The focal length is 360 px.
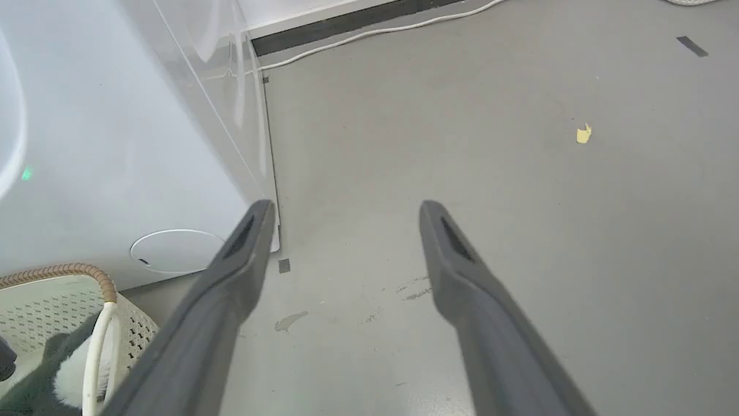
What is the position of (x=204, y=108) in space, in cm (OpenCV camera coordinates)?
(-15.1, -9.1, 31.1)

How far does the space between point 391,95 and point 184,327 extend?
671mm

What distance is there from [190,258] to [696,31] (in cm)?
98.4

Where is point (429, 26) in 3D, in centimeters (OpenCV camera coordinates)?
(13.4, -40.4, 78.8)

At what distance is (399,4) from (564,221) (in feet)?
1.902

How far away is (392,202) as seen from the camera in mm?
562

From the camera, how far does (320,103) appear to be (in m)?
0.697

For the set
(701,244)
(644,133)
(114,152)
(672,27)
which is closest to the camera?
(114,152)

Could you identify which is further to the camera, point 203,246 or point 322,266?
point 322,266

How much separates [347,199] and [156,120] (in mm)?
335

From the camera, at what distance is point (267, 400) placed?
0.428m

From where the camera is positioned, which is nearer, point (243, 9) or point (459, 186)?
point (459, 186)

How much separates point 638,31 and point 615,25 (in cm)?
4.3

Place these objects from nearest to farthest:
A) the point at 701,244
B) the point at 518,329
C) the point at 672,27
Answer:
the point at 518,329
the point at 701,244
the point at 672,27

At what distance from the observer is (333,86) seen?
0.722m

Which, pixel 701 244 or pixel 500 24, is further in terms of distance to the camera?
pixel 500 24

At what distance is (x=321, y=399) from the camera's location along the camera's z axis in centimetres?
42.5

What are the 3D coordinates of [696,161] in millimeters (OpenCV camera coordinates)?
(482, -68, 548)

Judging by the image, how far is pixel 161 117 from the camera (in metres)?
0.270

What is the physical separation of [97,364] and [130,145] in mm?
191

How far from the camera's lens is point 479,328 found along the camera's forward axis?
78 mm

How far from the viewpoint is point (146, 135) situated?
0.916 ft

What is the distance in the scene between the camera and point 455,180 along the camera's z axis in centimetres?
57.1
